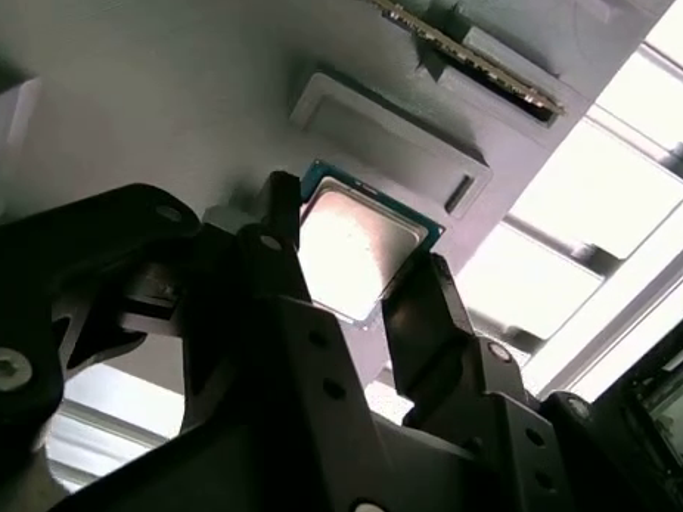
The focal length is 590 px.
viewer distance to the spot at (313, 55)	16.1 cm.
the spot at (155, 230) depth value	10.2 cm.
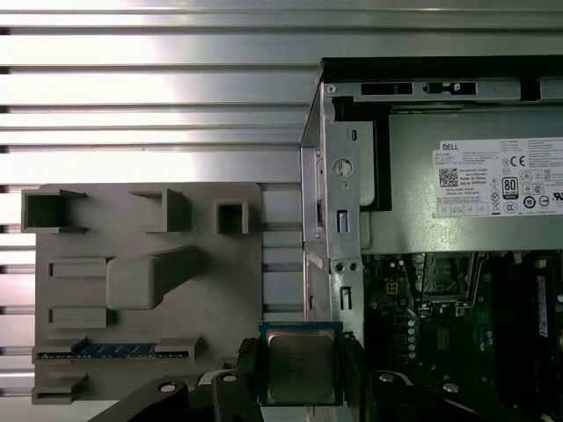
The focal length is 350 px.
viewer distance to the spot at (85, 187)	33.8 cm.
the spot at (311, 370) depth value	14.7 cm.
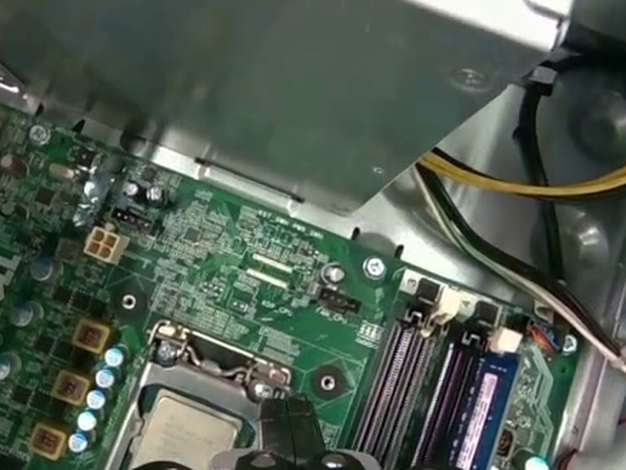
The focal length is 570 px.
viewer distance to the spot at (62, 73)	16.2 cm.
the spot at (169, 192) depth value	20.4 cm.
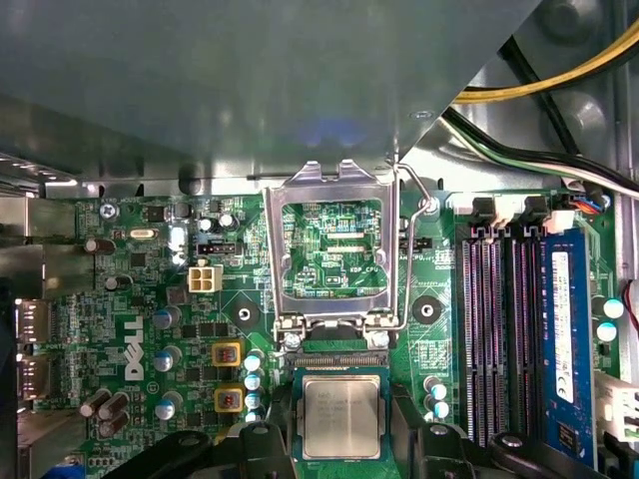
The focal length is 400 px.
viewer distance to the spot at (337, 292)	16.3 cm.
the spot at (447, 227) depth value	16.3 cm.
